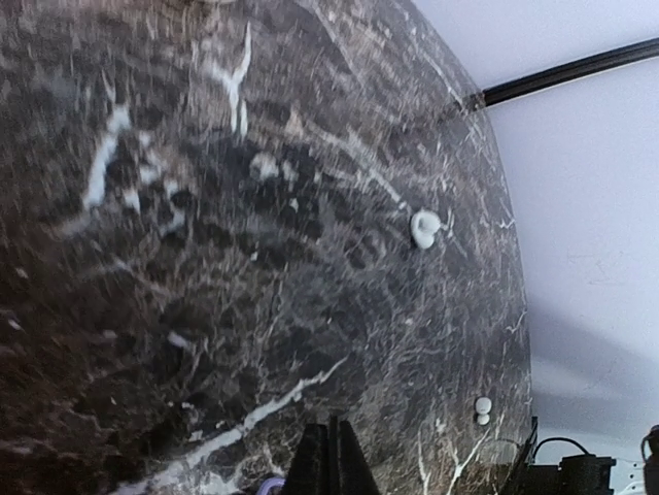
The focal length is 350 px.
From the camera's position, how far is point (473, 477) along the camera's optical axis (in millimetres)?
279

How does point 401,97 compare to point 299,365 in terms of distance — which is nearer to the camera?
point 299,365

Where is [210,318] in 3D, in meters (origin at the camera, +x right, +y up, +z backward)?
(-0.039, -0.024, -0.118)

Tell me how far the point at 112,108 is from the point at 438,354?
252 millimetres

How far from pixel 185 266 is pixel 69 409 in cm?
6.1

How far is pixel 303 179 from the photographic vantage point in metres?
0.169

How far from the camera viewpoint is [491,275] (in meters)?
0.402

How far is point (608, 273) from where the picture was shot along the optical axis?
0.536 metres

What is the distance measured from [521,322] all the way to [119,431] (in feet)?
1.958

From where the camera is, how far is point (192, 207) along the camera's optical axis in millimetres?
121

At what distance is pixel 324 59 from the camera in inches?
8.11

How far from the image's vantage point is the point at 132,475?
0.272ft

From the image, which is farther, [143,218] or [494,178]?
[494,178]

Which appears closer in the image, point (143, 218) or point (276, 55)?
point (143, 218)

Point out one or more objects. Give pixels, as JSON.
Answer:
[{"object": "purple earbud", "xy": [270, 486]}]

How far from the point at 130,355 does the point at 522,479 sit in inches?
22.58

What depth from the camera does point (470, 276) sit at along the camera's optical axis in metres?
0.333

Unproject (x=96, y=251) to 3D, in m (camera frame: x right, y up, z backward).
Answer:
(-0.067, -0.001, -0.092)
